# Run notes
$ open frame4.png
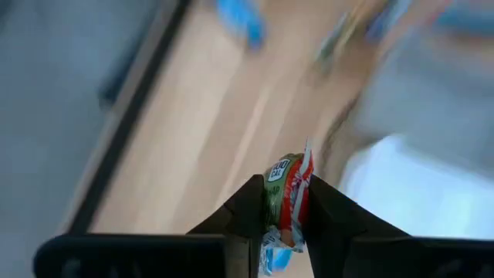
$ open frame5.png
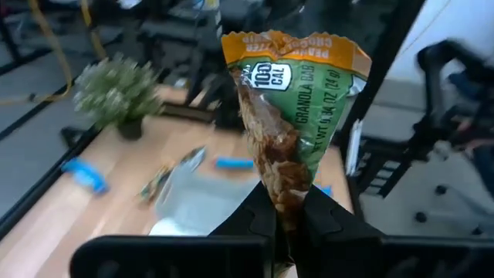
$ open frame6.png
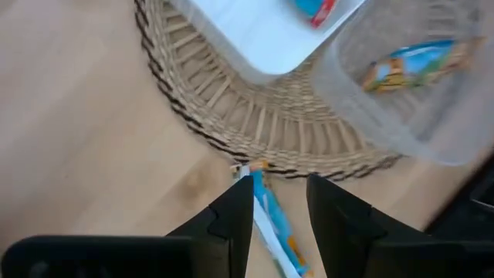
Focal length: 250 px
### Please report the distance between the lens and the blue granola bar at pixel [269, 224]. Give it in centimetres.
~24.7 cm

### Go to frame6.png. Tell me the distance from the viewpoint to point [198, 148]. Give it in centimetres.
~26.2 cm

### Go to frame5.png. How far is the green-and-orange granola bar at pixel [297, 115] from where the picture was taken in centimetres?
~7.5 cm

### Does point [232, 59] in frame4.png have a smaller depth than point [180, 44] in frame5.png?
Yes

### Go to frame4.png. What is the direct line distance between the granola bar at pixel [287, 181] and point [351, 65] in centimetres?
~36.3 cm

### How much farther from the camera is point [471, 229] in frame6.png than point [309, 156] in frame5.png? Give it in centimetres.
19.9 cm

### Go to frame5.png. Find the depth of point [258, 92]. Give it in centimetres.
~7.8 cm

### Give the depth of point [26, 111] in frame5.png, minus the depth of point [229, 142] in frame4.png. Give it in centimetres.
169.9 cm

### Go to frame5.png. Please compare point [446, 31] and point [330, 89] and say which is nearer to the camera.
Point [330, 89]

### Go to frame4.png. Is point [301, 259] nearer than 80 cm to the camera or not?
Yes

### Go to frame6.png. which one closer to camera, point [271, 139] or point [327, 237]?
Point [327, 237]

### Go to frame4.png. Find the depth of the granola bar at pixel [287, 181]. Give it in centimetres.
~8.5 cm

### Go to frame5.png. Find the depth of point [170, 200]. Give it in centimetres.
~53.3 cm

